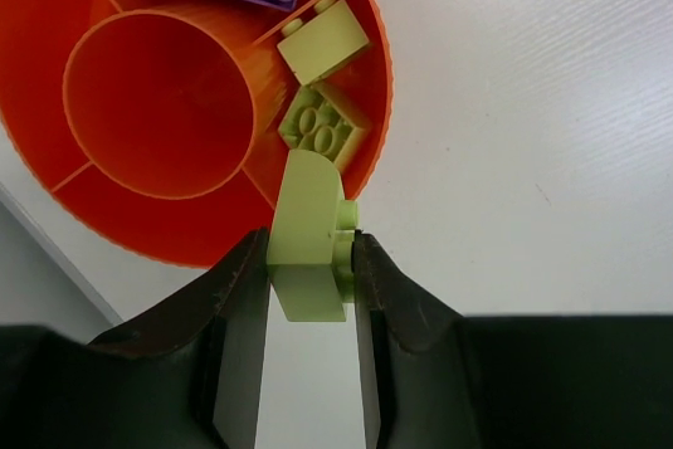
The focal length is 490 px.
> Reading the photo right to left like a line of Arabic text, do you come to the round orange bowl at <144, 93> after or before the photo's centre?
After
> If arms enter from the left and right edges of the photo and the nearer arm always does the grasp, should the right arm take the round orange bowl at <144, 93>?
No
